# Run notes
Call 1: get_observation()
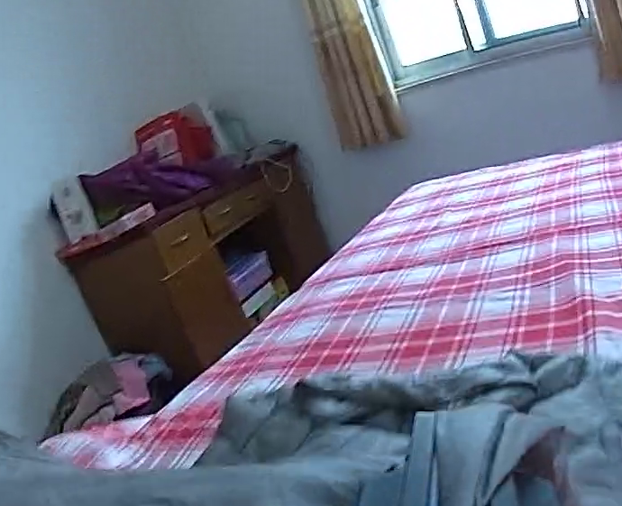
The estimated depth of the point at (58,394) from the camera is 211 cm.
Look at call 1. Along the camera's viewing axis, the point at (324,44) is 251 cm out.
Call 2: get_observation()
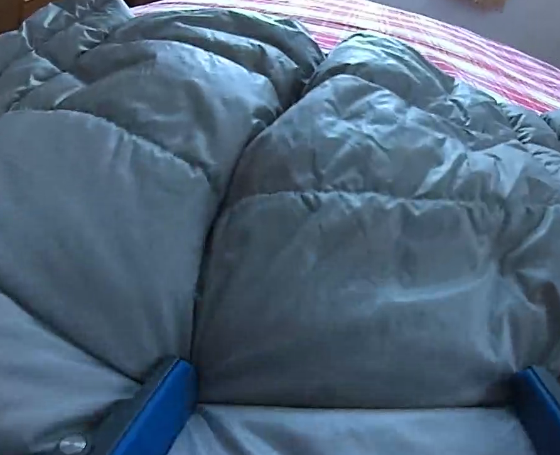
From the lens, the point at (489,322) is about 9 cm away.
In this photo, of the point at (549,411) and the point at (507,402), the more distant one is the point at (507,402).
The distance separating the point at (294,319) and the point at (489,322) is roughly 5 cm.
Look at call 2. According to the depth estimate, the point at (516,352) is 9 cm from the camera.
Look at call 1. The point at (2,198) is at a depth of 205 cm.
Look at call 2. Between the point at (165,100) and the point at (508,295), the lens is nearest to the point at (508,295).
